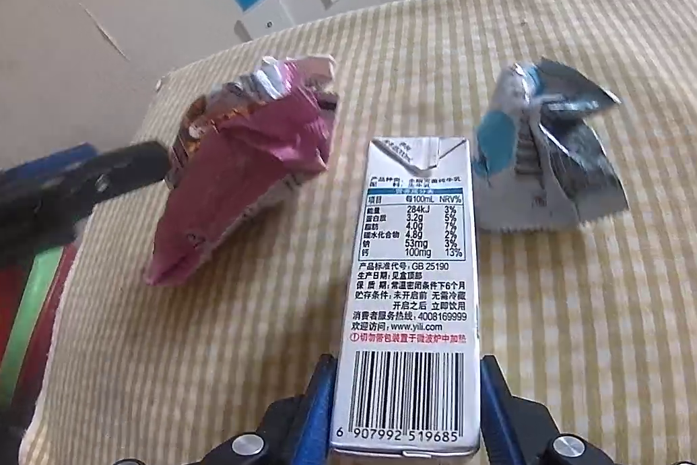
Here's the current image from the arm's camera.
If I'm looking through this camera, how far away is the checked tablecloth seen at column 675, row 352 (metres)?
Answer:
0.134 metres
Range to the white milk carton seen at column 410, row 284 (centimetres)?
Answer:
11.3 centimetres
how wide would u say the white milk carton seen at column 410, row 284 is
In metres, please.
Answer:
0.036 metres
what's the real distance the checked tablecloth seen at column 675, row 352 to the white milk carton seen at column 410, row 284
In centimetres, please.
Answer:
10.9 centimetres
